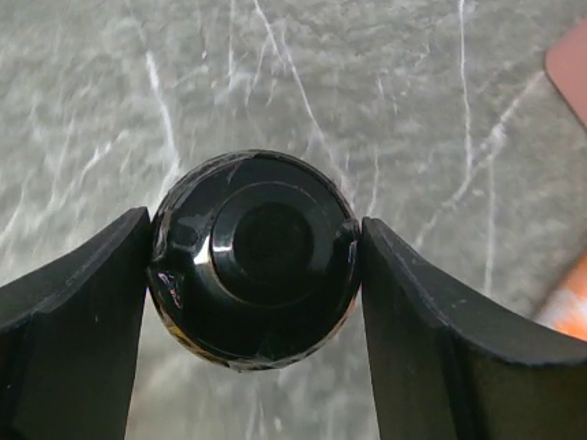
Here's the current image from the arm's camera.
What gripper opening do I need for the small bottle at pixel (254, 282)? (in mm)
about 51 mm
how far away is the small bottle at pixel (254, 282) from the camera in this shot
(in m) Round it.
about 0.12 m
